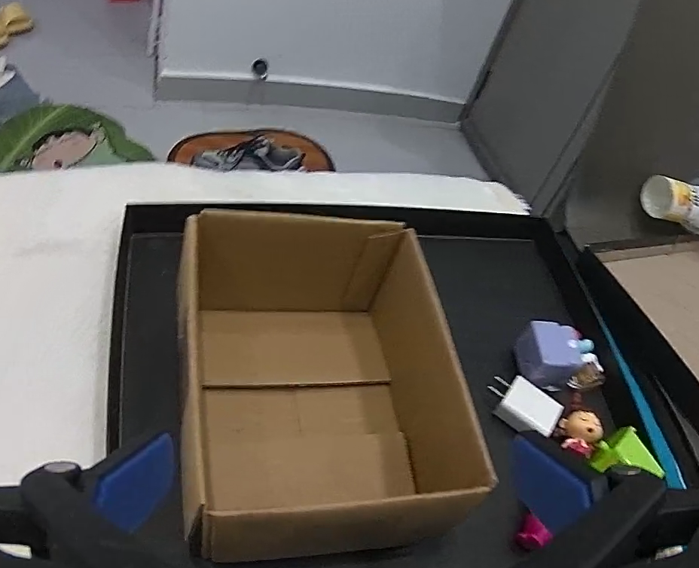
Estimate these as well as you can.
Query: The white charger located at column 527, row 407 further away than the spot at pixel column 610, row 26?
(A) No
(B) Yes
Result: A
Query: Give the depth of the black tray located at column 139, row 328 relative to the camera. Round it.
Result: 0.4 m.
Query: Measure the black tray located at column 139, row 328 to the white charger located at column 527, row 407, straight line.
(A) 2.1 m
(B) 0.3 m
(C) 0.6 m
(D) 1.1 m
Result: B
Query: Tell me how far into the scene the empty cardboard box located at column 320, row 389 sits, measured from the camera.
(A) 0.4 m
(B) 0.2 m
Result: A
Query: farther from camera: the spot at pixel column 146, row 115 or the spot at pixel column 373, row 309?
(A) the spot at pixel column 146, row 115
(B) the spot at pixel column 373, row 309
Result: A
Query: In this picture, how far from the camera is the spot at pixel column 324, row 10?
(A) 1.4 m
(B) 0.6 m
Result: A
